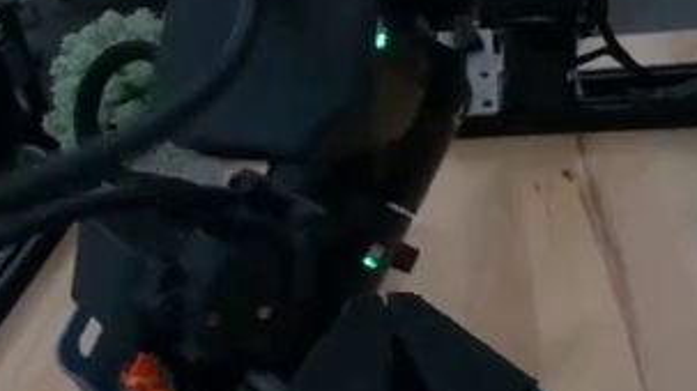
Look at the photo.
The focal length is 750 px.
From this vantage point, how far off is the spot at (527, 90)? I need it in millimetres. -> 590 mm
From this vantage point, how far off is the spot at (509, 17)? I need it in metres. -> 0.547 m
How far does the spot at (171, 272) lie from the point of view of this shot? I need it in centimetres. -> 20.9 cm
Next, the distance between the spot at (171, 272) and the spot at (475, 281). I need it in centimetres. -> 28.2 cm
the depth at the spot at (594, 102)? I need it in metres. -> 0.591 m
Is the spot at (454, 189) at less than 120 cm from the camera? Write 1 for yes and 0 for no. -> 1
